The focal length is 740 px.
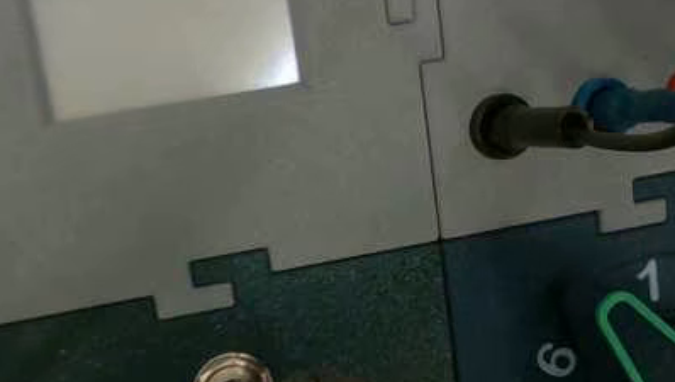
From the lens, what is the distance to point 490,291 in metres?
0.166

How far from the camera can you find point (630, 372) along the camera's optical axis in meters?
0.153

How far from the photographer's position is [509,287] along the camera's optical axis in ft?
0.549

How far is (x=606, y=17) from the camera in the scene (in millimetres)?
168

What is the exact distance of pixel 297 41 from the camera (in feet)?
0.497

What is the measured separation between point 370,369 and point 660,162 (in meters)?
0.081

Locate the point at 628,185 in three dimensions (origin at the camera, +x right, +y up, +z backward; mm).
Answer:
(65, 1, -173)

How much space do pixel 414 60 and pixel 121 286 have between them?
0.076 m

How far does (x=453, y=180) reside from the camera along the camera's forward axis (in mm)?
162

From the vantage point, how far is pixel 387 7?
0.156 metres

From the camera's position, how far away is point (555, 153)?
168 millimetres

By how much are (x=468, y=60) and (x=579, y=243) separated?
0.159 feet

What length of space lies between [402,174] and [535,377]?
0.190 ft

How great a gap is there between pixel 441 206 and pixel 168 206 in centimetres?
5.8

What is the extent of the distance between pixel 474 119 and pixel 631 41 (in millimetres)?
40

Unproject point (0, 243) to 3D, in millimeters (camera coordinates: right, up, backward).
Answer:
(-66, -10, -138)

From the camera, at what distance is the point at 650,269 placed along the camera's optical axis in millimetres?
176

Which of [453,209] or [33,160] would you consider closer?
[33,160]

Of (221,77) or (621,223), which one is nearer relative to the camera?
(221,77)

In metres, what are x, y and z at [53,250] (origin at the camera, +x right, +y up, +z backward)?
(-0.056, -0.012, -0.141)
